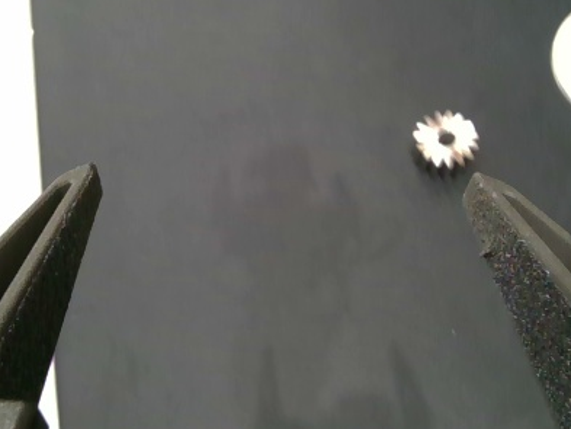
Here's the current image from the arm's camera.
Set the gripper width for the smaller gear at (445,135): how wide is it?
A. 24.4 centimetres
B. 5.1 centimetres
C. 11.1 centimetres
D. 53.5 centimetres
B
